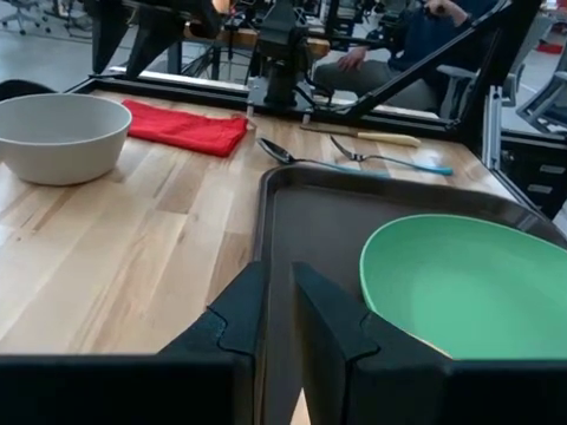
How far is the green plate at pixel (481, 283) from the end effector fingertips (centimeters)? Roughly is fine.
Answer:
roughly 35 centimeters
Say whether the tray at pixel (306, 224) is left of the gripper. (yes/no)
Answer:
no
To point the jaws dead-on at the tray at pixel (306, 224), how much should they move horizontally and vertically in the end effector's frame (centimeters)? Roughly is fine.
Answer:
right 6 centimeters, then down 11 centimeters
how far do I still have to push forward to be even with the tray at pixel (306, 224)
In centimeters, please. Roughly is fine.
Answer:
roughly 32 centimeters
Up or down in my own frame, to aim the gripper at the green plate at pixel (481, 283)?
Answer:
down
